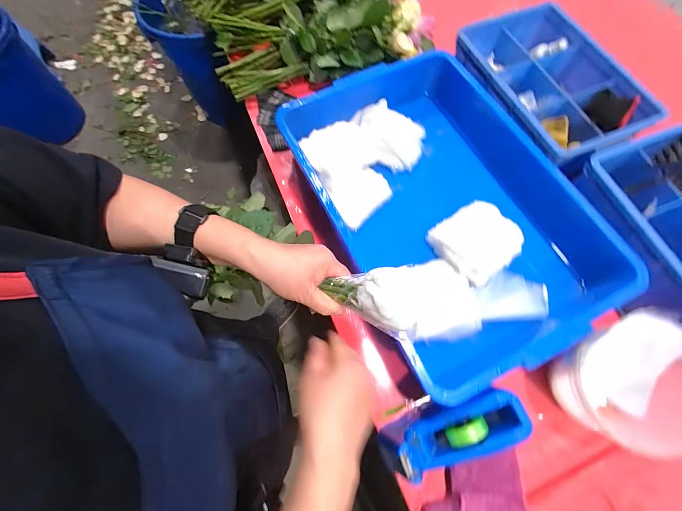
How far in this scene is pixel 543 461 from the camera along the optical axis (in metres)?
0.492

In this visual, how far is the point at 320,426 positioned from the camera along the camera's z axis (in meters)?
0.277

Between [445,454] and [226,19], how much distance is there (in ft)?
3.290

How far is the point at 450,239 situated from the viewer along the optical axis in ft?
1.862

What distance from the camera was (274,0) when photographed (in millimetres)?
750

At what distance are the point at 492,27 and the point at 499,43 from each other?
0.205 ft

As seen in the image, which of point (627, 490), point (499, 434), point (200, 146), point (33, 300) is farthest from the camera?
point (200, 146)

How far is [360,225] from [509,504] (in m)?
0.485

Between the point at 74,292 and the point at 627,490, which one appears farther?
the point at 627,490

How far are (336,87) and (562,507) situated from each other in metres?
0.818

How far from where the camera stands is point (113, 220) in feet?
0.991

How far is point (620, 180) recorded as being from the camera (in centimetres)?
59.1

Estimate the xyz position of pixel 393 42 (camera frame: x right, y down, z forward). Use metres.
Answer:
(0.115, -0.465, 0.662)

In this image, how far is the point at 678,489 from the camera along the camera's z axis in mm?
515

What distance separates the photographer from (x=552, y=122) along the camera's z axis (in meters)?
0.628

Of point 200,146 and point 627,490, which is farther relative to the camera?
point 200,146

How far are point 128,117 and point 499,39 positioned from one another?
1.880 metres

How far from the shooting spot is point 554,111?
2.034 ft

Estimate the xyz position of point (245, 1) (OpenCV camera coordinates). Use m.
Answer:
(-0.248, -0.657, 0.786)

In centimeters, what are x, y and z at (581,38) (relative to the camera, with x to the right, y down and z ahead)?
(52.3, -47.1, 66.1)

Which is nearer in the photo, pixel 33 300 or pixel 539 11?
pixel 33 300

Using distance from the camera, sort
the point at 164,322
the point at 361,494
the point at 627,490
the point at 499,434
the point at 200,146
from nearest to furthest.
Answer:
the point at 164,322, the point at 499,434, the point at 627,490, the point at 361,494, the point at 200,146

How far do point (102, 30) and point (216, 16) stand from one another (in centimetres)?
188.9
